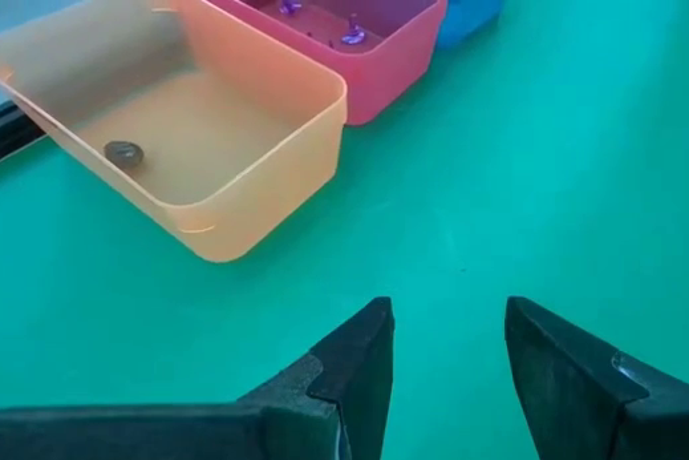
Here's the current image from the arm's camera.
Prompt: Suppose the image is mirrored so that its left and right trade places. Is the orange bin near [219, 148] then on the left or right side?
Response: right

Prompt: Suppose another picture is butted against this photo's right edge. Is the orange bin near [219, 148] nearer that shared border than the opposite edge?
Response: no

